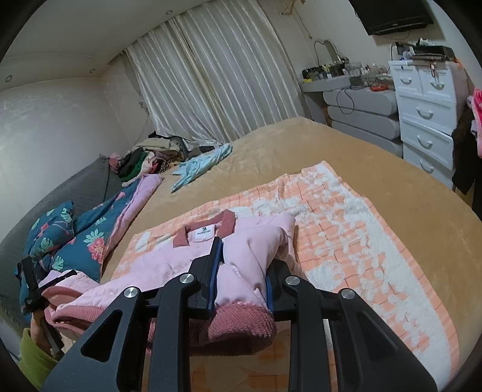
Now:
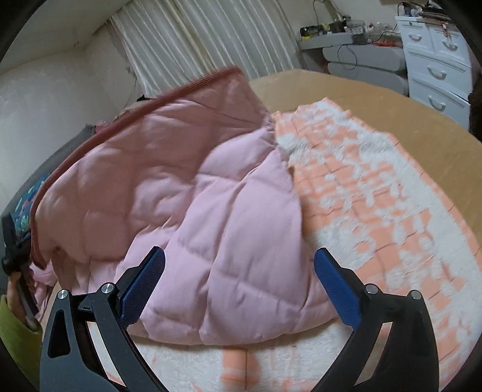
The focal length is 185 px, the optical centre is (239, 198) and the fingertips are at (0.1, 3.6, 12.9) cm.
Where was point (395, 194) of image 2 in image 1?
[363, 244]
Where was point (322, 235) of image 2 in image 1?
[314, 271]
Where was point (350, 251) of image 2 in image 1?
[330, 279]
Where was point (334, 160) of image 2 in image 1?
[325, 221]
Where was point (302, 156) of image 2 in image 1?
[304, 218]
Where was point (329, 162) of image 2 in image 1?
[322, 223]
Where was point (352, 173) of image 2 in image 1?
[337, 231]
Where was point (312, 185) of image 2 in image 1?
[310, 240]
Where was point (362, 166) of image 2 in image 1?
[344, 225]
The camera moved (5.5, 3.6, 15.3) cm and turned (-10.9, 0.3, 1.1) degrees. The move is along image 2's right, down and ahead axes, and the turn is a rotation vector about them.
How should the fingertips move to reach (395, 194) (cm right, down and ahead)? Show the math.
In image 1: (363, 244)
Lens distortion: too large to triangulate
Depth by eye: about 17.8 cm
Right of the camera: about 20.5 cm
Down from the camera: about -0.5 cm
From the fingertips = (right, down, depth) - fingertips = (20.5, -0.5, 17.8) - (0.1, 3.6, 12.9) = (20.4, -4.1, 4.9) cm
Between the fingers? no
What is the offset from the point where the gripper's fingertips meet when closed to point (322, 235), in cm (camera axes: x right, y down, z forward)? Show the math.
In image 1: (314, 271)
Lens distortion: too large to triangulate
Depth by eye: about 19.6 cm
Right of the camera: about 9.6 cm
Down from the camera: about 4.3 cm
From the fingertips = (right, down, depth) - fingertips = (9.6, 4.3, 19.6) - (0.1, 3.6, 12.9) = (9.5, 0.7, 6.7) cm
Between the fingers? no
